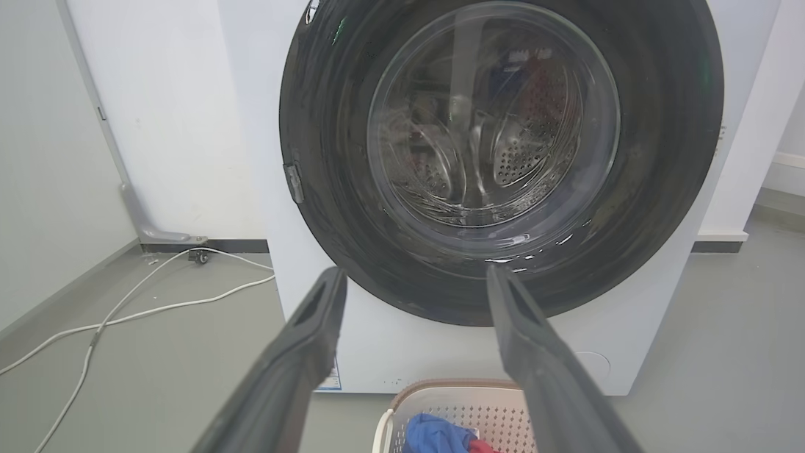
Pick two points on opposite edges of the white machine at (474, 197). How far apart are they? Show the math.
True size ≈ 59.5 cm
Opposite edges: (264, 197), (710, 197)
Apparent size = 710 - 264 = 446 px
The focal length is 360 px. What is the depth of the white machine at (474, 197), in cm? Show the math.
Distance from the camera = focal length * true size / apparent size = 360 * 59.5 / 446 = 48.0 cm
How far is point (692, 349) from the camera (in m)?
0.810
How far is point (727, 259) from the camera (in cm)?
114.0
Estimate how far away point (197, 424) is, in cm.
64.9
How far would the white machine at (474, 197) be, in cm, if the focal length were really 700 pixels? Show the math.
Distance from the camera = focal length * true size / apparent size = 700 * 59.5 / 446 = 93.4 cm
